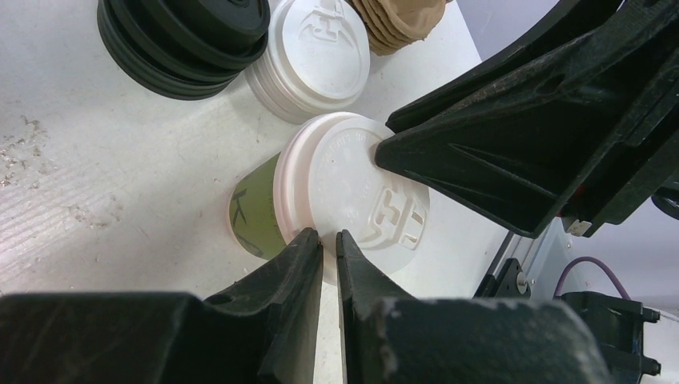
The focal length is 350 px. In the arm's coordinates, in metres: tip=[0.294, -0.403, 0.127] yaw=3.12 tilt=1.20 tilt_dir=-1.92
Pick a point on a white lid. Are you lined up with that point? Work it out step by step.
White lid: pixel (340, 194)
Going straight down, the gripper lands at: (262, 241)
Gap right in the image ≈ 0.009 m
Gap up in the image ≈ 0.019 m
Image right, in the arm's axes = (cos(yaw), sin(yaw)) = (cos(3.12), sin(3.12)) = (-1.000, 0.022)
Image up, in the arm's axes = (-sin(yaw), cos(yaw)) = (-0.022, -1.000)
Move = gap right × image right + gap up × image up = 0.009 × (-1.000, 0.022) + 0.019 × (-0.022, -1.000) = (-0.009, -0.019) m
New position = tip + move = (0.294, -0.403) + (-0.009, -0.019) = (0.285, -0.422) m
Distance to move = √((-0.009)² + (-0.019)²) = 0.021 m
Lined up (within 0.02 m)? 0.021 ≥ 0.02, so no
